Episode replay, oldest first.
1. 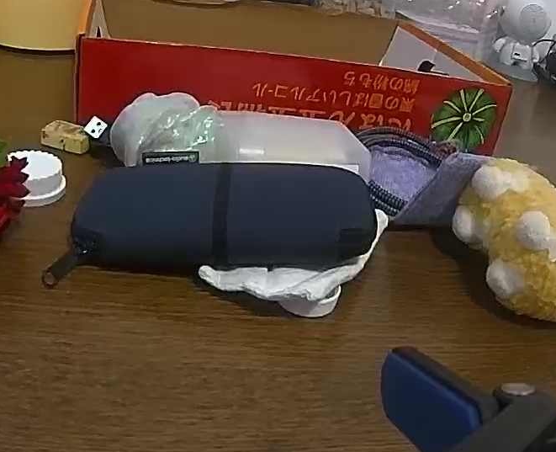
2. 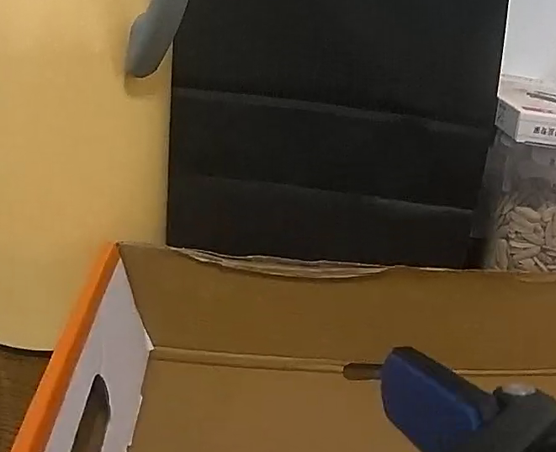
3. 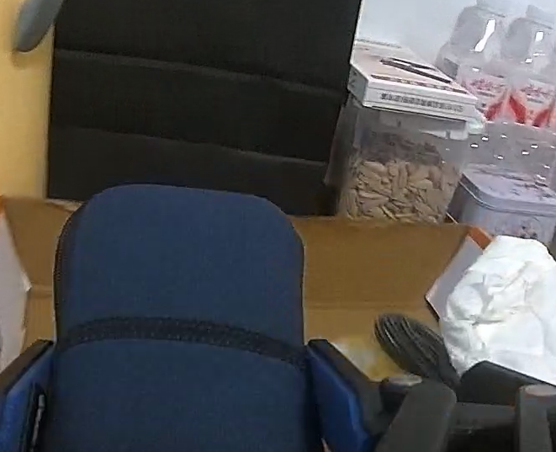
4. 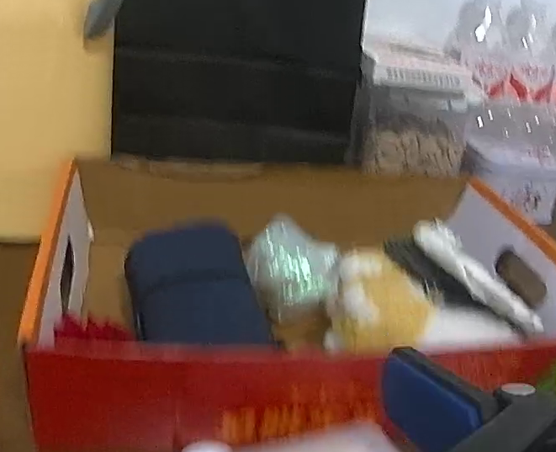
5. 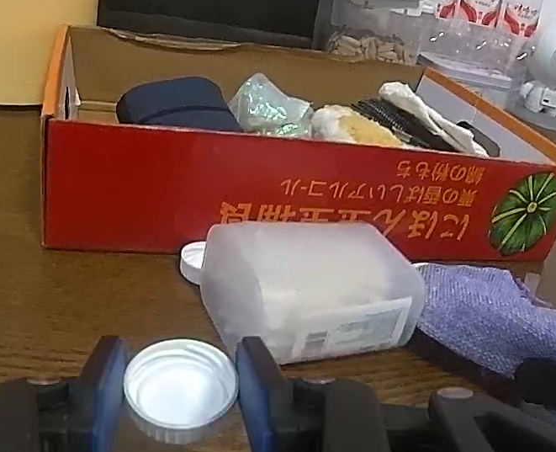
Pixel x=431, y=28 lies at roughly 71.9 centimetres from the camera.
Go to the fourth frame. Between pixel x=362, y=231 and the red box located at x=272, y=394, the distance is 25.7 centimetres.
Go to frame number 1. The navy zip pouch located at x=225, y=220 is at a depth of 27.5 centimetres.
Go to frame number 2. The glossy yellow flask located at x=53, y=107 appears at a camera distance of 28.8 centimetres.
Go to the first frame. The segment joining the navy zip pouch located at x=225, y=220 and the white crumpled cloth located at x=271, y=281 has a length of 3.3 centimetres.
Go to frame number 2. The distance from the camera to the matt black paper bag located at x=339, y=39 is 42.1 centimetres.
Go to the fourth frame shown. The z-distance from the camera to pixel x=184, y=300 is 33.7 centimetres.
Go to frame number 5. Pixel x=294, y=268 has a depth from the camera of 25.9 centimetres.
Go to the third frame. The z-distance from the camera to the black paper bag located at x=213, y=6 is 45.4 centimetres.
